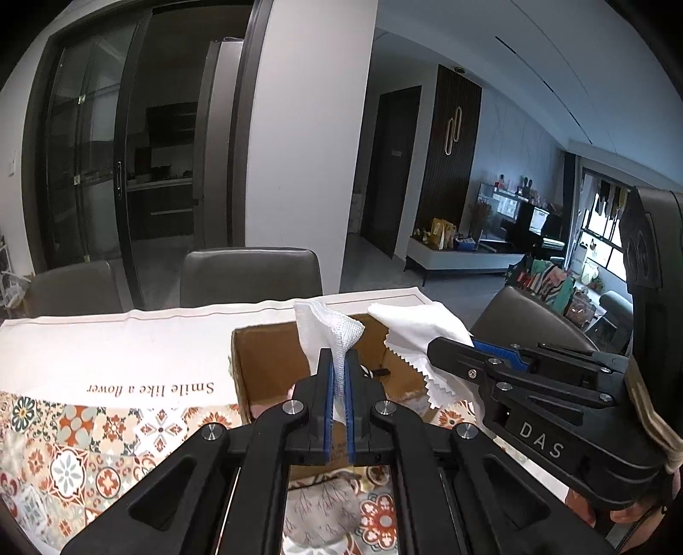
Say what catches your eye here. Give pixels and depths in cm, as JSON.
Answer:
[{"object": "box", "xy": [274, 359], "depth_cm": 33.3}, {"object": "white gauze-weave cloth", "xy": [337, 337], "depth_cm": 13.1}]

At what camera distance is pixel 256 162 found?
3.755ft

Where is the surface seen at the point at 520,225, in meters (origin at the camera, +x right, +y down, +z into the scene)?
(2.586, -0.923, 3.002)

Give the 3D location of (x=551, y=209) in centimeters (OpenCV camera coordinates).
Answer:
(356.9, -135.9, 316.5)

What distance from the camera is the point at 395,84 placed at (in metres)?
2.437

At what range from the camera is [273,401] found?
364mm

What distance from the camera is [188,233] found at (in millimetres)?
2811

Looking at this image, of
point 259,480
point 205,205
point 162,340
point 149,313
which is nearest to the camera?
point 259,480

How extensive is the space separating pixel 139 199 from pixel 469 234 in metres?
3.981

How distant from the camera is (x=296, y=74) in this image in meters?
0.963

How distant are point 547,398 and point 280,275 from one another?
0.630 metres

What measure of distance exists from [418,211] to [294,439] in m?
2.695

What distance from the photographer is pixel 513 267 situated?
1.275 meters

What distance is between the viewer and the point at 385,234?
3.158 meters

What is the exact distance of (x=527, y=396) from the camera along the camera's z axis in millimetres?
75

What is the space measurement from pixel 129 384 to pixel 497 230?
12.267 ft

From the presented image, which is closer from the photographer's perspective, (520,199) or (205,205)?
(205,205)

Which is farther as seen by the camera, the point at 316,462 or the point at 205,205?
the point at 205,205
